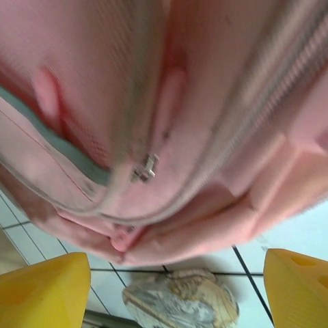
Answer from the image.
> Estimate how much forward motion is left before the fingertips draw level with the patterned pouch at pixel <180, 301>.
Close to 0.101 m.
